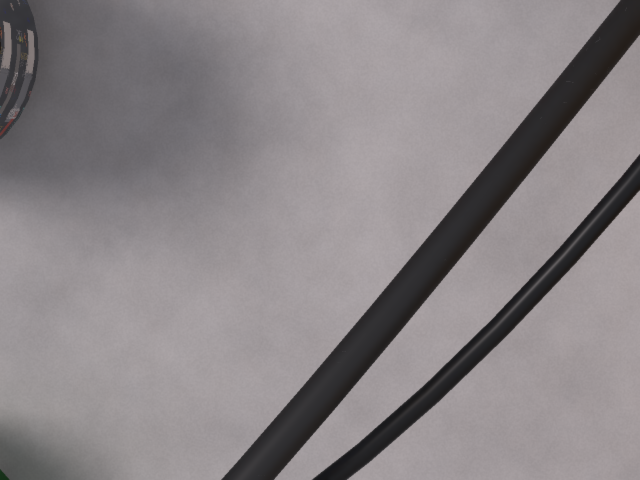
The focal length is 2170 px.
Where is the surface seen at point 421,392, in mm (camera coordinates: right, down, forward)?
(27, 40, 567)

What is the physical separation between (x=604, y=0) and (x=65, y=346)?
0.739ft

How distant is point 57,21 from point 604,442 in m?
0.243

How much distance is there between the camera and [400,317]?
22.31 inches

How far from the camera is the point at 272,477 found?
560 mm

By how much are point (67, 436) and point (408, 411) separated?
0.230 m

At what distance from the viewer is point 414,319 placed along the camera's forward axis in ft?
2.512

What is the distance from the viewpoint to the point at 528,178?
763 millimetres

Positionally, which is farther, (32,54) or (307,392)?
(32,54)

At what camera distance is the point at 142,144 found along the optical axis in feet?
2.502

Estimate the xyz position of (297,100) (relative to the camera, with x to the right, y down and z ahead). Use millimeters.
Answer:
(-8, -49, 762)

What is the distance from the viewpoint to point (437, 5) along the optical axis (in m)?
0.760

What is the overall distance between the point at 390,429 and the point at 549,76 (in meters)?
0.227

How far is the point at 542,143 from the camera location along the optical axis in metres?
0.584

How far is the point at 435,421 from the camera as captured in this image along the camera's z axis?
2.518 feet

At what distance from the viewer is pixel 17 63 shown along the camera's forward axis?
706mm

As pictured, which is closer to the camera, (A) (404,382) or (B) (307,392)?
(B) (307,392)

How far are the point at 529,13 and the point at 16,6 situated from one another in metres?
0.179

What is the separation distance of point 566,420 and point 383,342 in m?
0.217

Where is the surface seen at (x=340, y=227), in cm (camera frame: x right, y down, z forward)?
(0.7, -0.4, 76.4)
